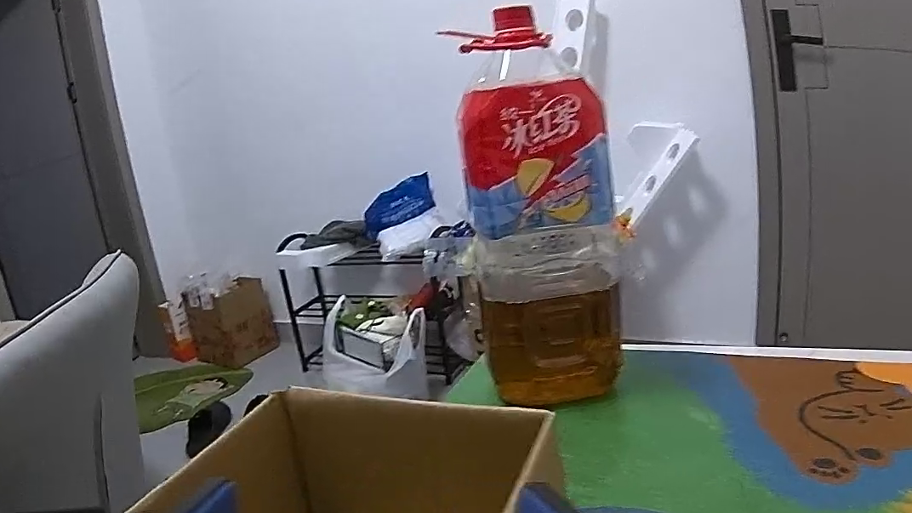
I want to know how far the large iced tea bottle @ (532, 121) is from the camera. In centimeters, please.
39.7 centimeters
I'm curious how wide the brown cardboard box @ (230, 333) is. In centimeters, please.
35.6 centimeters
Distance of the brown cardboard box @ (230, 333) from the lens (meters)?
2.518 meters
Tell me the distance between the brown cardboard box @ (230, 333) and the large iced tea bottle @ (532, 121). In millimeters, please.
2232 millimeters
